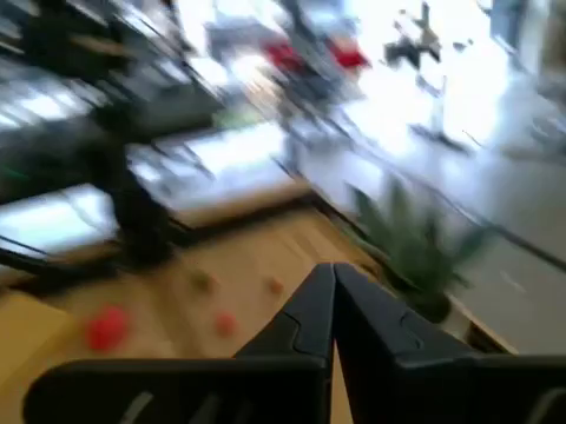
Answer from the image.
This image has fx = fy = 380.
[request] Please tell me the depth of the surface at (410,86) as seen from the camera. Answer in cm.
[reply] About 378.2 centimetres
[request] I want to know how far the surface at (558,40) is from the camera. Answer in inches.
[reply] About 126.0 inches
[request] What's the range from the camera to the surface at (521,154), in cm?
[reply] About 297.6 centimetres
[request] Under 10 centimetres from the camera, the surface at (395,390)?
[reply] Yes
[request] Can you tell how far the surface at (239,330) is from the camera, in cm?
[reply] About 57.7 centimetres
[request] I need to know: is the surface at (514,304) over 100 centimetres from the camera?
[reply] Yes
